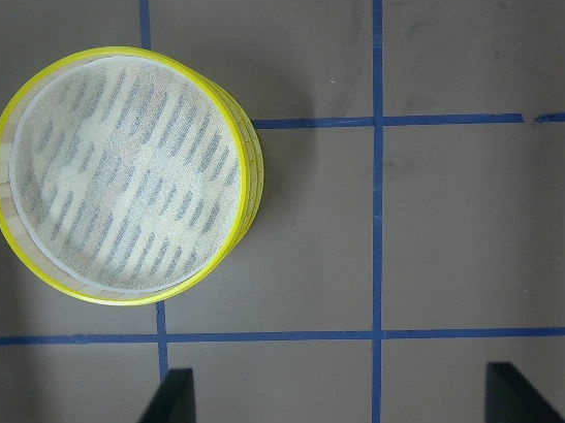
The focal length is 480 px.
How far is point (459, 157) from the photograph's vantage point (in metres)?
0.499

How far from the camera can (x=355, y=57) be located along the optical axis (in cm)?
48.8

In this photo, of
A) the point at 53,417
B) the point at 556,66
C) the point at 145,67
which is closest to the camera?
the point at 145,67

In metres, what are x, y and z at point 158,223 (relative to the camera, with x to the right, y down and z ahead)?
(-0.113, 0.011, 0.441)

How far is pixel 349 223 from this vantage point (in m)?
0.518

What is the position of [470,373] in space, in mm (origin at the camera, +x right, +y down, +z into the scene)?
(214, 185, 539)

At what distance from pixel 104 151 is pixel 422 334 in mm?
384

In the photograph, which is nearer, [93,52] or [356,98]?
[93,52]

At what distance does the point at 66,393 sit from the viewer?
1.879ft

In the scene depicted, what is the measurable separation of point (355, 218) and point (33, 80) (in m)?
0.328

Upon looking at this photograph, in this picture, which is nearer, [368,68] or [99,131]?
[99,131]

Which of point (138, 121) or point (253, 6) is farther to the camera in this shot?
point (253, 6)

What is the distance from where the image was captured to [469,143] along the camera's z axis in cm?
49.6

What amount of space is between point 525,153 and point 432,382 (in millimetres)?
276

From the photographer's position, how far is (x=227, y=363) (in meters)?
0.554

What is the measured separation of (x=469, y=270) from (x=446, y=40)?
248 millimetres

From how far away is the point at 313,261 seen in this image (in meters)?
0.528

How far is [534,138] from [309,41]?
0.259 m

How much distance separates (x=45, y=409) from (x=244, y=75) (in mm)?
450

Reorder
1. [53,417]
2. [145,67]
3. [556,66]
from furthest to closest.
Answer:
[53,417], [556,66], [145,67]

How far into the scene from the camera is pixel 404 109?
494mm

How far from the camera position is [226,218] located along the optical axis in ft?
1.429

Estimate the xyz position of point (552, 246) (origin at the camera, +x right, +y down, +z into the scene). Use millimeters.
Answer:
(294, 38, 509)
